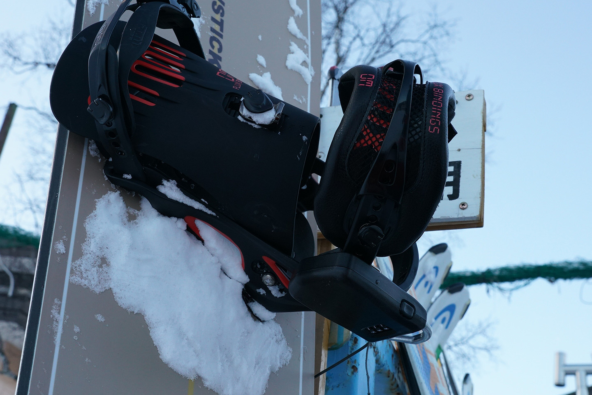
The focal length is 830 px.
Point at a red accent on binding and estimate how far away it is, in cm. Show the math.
Pixel: (196, 230)
Endpoints: (185, 217), (244, 257)
Apparent size = √((244 − 185)² + (257 − 217)²) = 71 px
Real size ≈ 7.5 cm
Distance from the camera = focal length × real size / apparent size = 830 × 7.5 / 71 = 87.7 cm
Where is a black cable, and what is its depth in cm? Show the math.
Pixel: (342, 360)
Endpoints: (314, 377), (369, 343)
Apparent size = √((369 − 314)² + (377 − 343)²) = 65 px
Real size ≈ 7.9 cm
Distance from the camera = focal length × real size / apparent size = 830 × 7.9 / 65 = 100.9 cm
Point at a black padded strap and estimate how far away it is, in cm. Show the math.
Pixel: (382, 177)
Endpoints: (361, 257), (414, 63)
Apparent size = √((414 − 361)² + (257 − 63)²) = 201 px
Real size ≈ 17.9 cm
Distance from the camera = focal length × real size / apparent size = 830 × 17.9 / 201 = 73.9 cm
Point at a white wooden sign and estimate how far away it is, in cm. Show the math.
Pixel: (459, 162)
Endpoints: (322, 108), (484, 181)
Apparent size = √((484 − 322)² + (181 − 108)²) = 178 px
Real size ≈ 25.7 cm
Distance from the camera = focal length × real size / apparent size = 830 × 25.7 / 178 = 119.8 cm
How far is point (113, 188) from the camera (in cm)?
85.0
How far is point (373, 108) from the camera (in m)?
0.744
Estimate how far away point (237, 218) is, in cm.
84.0
